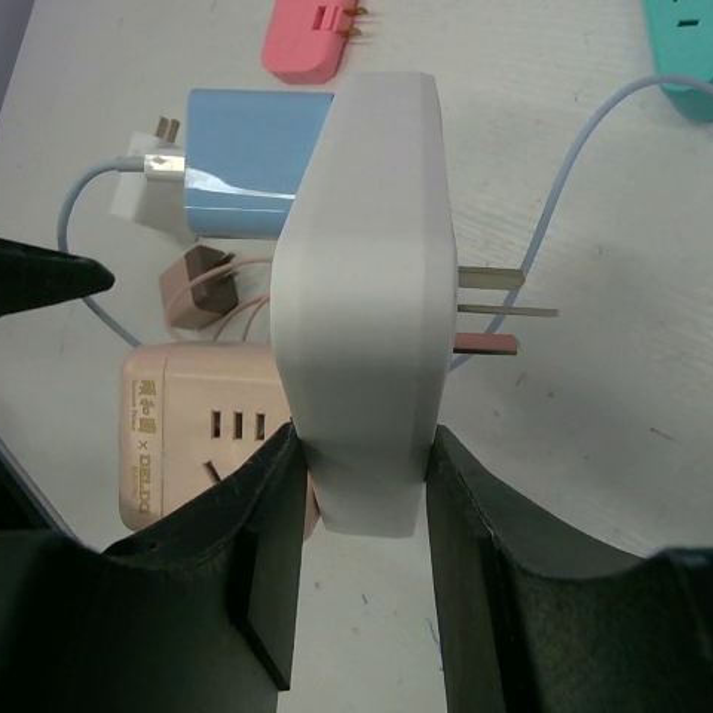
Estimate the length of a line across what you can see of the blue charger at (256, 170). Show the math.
Actual size: about 4.1 cm
Opposite edges: (255, 237), (259, 91)
Apparent size = sqrt((259 - 255)^2 + (237 - 91)^2) = 146 px
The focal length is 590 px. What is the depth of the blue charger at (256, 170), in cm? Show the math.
Distance from the camera = focal length * actual size / apparent size = 590 * 4.1 / 146 = 16.6 cm
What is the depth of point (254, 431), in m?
0.162
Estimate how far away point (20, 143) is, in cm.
57.5
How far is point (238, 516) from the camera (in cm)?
8.7
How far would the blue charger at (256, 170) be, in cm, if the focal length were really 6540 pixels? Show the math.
Distance from the camera = focal length * actual size / apparent size = 6540 * 4.1 / 146 = 183.7 cm
